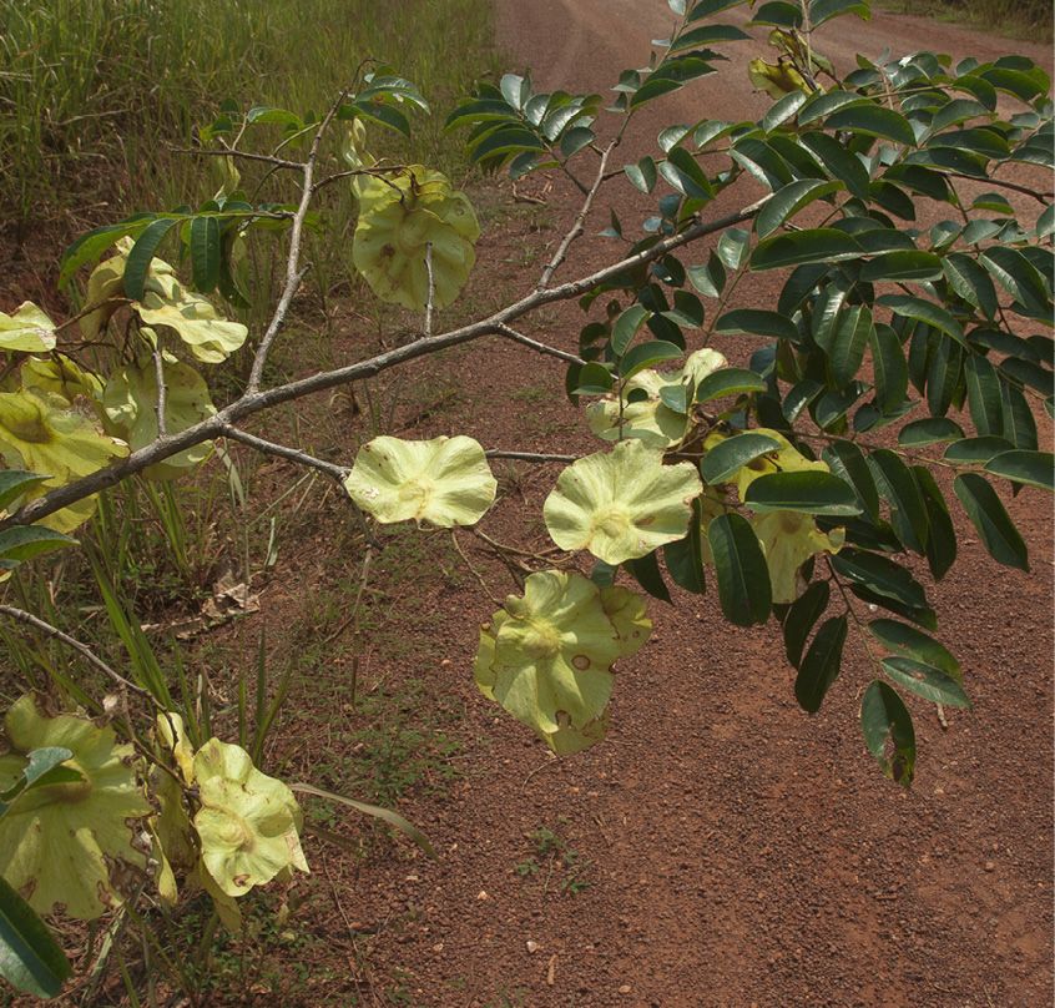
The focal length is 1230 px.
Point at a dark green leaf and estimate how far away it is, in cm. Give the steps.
Location: (802, 493)
Edge pixels: (746, 490), (856, 497)
Apparent span = sqrt((856 - 746)^2 + (497 - 490)^2) = 110 px
Physical span: about 4.7 cm
Depth = focal length * physical span / apparent span = 1230 * 4.7 / 110 = 52.6 cm
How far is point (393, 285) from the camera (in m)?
0.74
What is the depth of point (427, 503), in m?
0.53
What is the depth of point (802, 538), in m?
0.57
